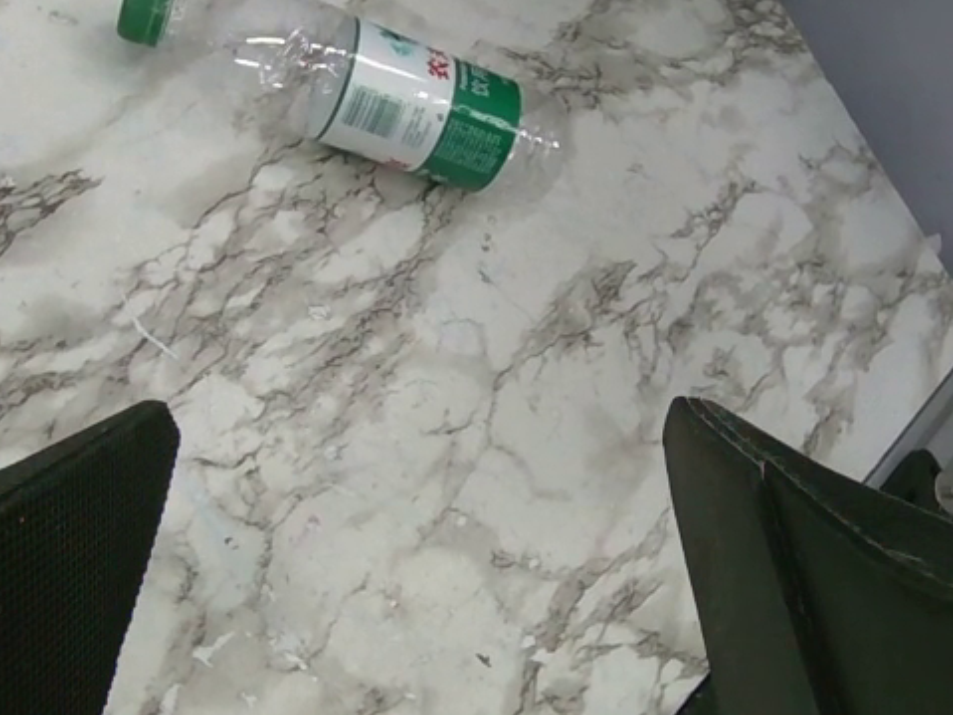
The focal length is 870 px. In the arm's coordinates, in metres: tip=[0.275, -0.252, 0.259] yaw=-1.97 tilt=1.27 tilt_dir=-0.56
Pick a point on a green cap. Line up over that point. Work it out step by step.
Green cap: pixel (144, 10)
Spot straight below the gripper: (163, 542)
Offset right in the picture ≈ -0.040 m
Offset up in the picture ≈ 0.222 m
Picture right, in the arm's axes = (cos(yaw), sin(yaw)) = (cos(-1.97), sin(-1.97)) = (-0.389, -0.921)
Picture up, in the arm's axes = (-sin(yaw), cos(yaw)) = (0.921, -0.389)
Move = offset right · picture right + offset up · picture up = -0.040 · (-0.389, -0.921) + 0.222 · (0.921, -0.389) = (0.220, -0.050) m
Target = tip + move = (0.275, -0.252) + (0.220, -0.050) = (0.495, -0.302) m
Distance to move = √(0.220² + (-0.050)²) = 0.226 m
Lined up already (within 0.02 m)? 0.226 ≥ 0.02, so no
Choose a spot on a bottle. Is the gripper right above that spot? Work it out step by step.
Bottle: pixel (390, 100)
Spot straight below the gripper: (163, 542)
Offset right in the picture ≈ 0.072 m
Offset up in the picture ≈ 0.201 m
Picture right, in the arm's axes = (cos(yaw), sin(yaw)) = (cos(-1.97), sin(-1.97)) = (-0.389, -0.921)
Picture up, in the arm's axes = (-sin(yaw), cos(yaw)) = (0.921, -0.389)
Move = offset right · picture right + offset up · picture up = 0.072 · (-0.389, -0.921) + 0.201 · (0.921, -0.389) = (0.157, -0.145) m
Target = tip + move = (0.275, -0.252) + (0.157, -0.145) = (0.432, -0.397) m
Distance to move = √(0.157² + (-0.145)²) = 0.214 m
Lined up (within 0.02 m)? 0.214 ≥ 0.02, so no
